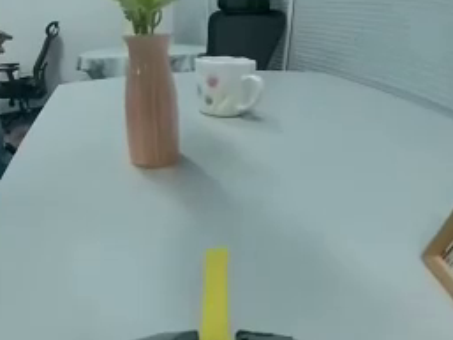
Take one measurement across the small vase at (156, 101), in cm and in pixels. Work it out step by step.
Actual size: about 4.9 cm
Opposite edges: (126, 103), (175, 100)
Size in the image = sqrt((175 - 126)^2 + (103 - 100)^2) = 49 px
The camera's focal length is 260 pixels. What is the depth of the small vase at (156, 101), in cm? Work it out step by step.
Depth = focal length * actual size / size in the image = 260 * 4.9 / 49 = 26.0 cm
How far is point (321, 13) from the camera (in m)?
0.95
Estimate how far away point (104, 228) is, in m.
0.19
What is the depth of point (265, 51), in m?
1.23
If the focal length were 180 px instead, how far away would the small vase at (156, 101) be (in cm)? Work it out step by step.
Depth = focal length * actual size / size in the image = 180 * 4.9 / 49 = 18.0 cm
